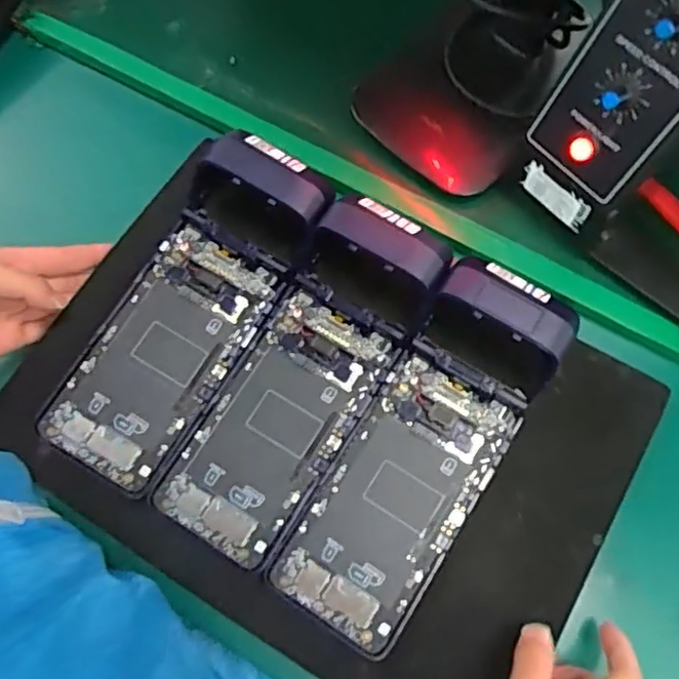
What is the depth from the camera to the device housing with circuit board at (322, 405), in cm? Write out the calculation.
Edge pixels: (402, 219), (206, 542)
True span across the line of sight ~ 22.1 cm
Span in pixels = sqrt((402 - 206)**2 + (542 - 219)**2) = 378 px
Focal length ~ 670 px
Distance = focal length * true span / span in pixels = 670 * 22.1 / 378 = 39.2 cm
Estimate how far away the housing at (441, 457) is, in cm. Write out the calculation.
Edge pixels: (528, 282), (324, 622)
True span across the line of sight ~ 22.0 cm
Span in pixels = sqrt((528 - 324)**2 + (622 - 282)**2) = 397 px
Distance = focal length * true span / span in pixels = 670 * 22.0 / 397 = 37.1 cm
